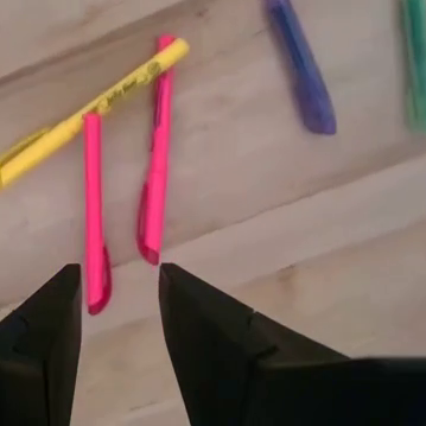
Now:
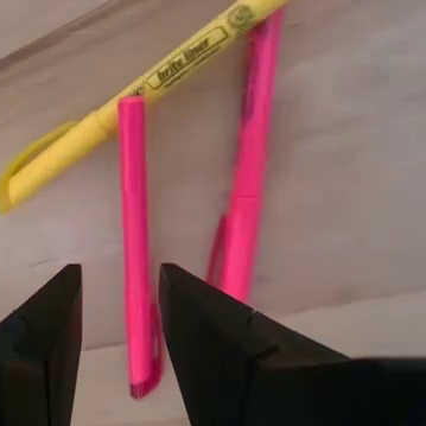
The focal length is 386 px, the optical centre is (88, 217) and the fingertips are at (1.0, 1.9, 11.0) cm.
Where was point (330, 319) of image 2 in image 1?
[207, 241]
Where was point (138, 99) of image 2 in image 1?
[96, 114]
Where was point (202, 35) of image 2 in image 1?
[132, 77]
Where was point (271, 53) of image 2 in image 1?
[169, 87]
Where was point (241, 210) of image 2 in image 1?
[157, 181]
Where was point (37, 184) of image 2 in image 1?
[24, 171]
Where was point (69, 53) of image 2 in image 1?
[42, 81]
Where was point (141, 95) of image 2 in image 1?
[97, 112]
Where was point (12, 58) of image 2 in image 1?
out of view
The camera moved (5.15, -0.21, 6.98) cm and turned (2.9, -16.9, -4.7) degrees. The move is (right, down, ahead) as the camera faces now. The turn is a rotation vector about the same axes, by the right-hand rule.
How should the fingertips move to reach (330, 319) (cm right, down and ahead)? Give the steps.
In image 1: (207, 241)
Lens distortion: small
Corrected for the turn = (207, 241) rotated by (-2.9, 16.9, 4.7) degrees = (346, 282)
Parallax in y = 282 - 319 = -37 px
Pixels from centre = 282 - 217 = 65 px
Depth = (focal length · move down - pixels from centre · move ahead) / parallax = (386 · (-0.21) - 65 · 6.98) / (-37) = (-81.06 - 453.7) / (-37) = -534.76 / (-37) = 14.5 cm
Right of the camera = (x - centre x) · depth / focal length = (330 - 88) · 14.5 / 386 = 9.1 cm
Down from the camera = (y - centre y) · depth / focal length = (319 - 217) · 14.5 / 386 = 3.8 cm
Offset = (right, down, depth) - fingertips = (9.1, 3.8, 14.5) - (1.0, 1.9, 11.0) = (8.1, 1.9, 3.5) cm
If I closed now, would that point be between the fingertips? no
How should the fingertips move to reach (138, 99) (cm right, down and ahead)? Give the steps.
In image 1: (96, 114)
Lens distortion: small
Corrected for the turn = (96, 114) rotated by (-2.9, 16.9, 4.7) degrees = (221, 136)
Parallax in x = 221 - 138 = 83 px
Pixels from centre = 221 - 88 = 133 px
Depth = (focal length · move right - pixels from centre · move ahead) / parallax = (386 · 5.15 - 133 · 6.98) / 83 = (1987.9 - 928.34) / 83 = 1059.56 / 83 = 12.8 cm
Right of the camera = (x - centre x) · depth / focal length = (138 - 88) · 12.8 / 386 = 1.7 cm
Down from the camera = (y - centre y) · depth / focal length = (99 - 217) · 12.8 / 386 = -3.9 cm
Offset = (right, down, depth) - fingertips = (1.7, -3.9, 12.8) - (1.0, 1.9, 11.0) = (0.7, -5.8, 1.8) cm
If I closed now, would that point be between the fingertips? no
